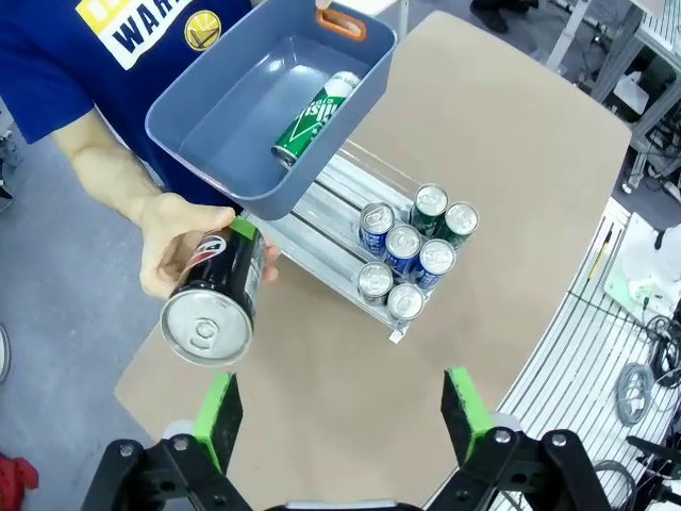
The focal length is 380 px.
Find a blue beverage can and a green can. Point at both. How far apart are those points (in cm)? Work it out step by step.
Blue beverage can: pixel (436, 260), depth ≈ 53.4 cm
Green can: pixel (292, 144), depth ≈ 40.1 cm
Offset in the image plane ≈ 22.7 cm
Depth offset = 53.4 - 40.1 = 13.3 cm
Distance = √(offset in the image plane² + depth offset²) = √(22.7² + 13.3²) = 26.3 cm
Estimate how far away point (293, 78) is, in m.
0.491
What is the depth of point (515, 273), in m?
0.662
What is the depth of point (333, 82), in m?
0.412
